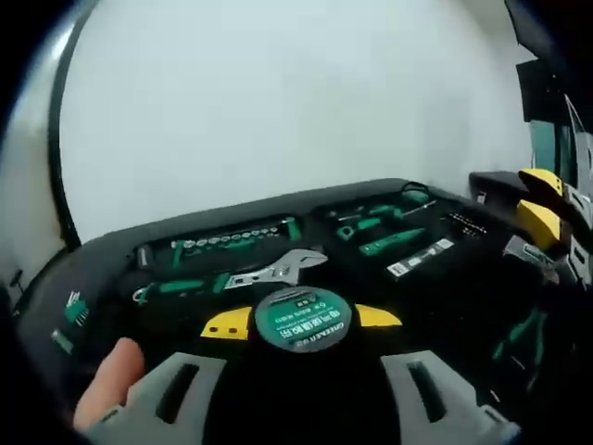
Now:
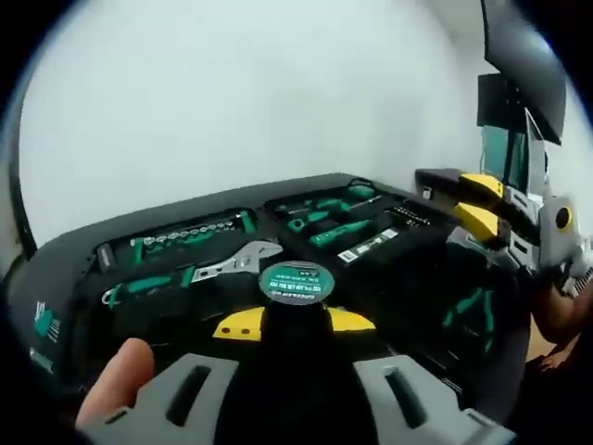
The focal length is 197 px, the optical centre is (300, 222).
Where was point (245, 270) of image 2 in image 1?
[282, 280]
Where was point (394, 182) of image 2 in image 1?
[447, 186]
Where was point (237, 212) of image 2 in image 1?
[283, 218]
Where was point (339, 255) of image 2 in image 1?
[388, 268]
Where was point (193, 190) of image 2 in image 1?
[242, 196]
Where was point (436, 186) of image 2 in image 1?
[491, 191]
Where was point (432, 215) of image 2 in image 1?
[488, 223]
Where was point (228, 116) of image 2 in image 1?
[274, 121]
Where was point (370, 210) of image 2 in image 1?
[424, 218]
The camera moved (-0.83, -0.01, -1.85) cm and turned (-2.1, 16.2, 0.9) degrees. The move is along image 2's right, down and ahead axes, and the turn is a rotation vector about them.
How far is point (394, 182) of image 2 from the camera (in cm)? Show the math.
In image 1: (447, 186)
Lens distortion: too large to triangulate
Depth by eye ≈ 93.9 cm
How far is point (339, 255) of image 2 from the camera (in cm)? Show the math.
In image 1: (388, 268)
Lens distortion: too large to triangulate
Depth by eye ≈ 20.2 cm
